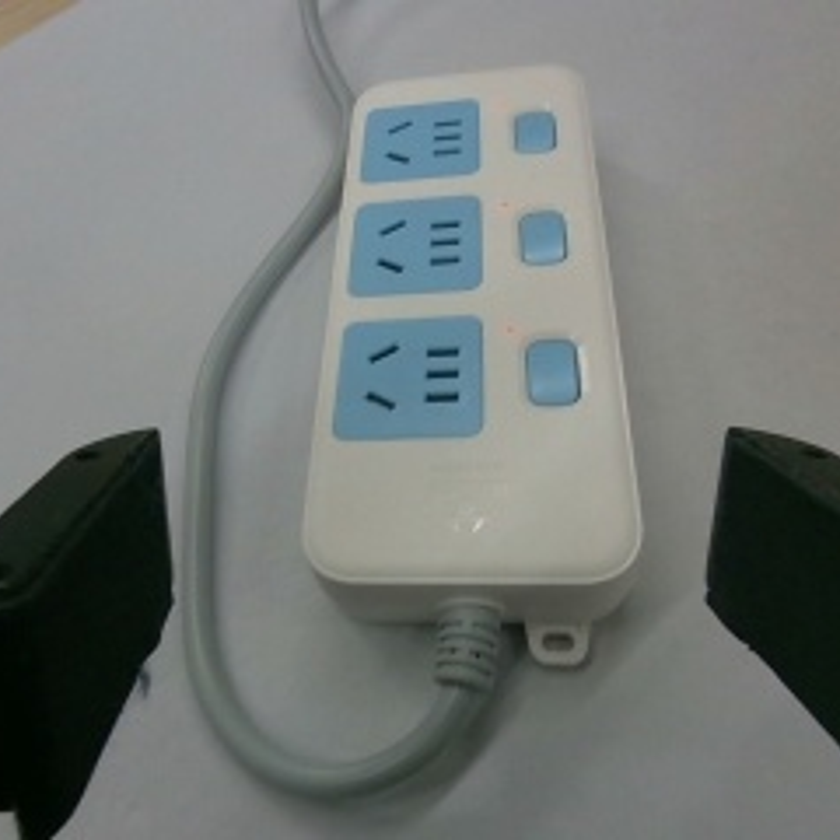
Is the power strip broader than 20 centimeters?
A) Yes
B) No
B
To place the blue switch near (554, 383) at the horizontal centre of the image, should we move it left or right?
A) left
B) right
A
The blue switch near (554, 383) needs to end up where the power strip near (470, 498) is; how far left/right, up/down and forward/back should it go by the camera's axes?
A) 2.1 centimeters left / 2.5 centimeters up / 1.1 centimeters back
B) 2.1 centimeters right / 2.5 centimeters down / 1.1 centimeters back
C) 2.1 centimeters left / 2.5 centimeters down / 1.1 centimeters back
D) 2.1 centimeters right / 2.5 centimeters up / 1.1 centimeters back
C
